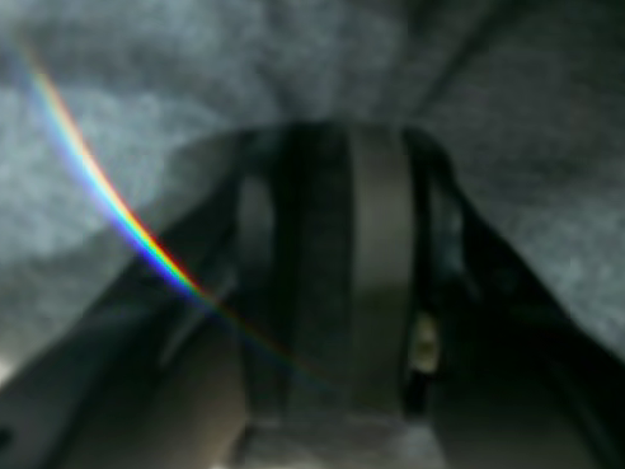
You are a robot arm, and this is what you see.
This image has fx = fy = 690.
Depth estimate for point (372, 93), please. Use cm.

11.3 centimeters

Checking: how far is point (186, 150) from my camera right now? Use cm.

10.8 centimeters

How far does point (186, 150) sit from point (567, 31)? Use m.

0.068 meters

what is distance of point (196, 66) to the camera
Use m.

0.107 meters

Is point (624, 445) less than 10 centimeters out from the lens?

yes

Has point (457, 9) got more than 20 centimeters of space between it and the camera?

no

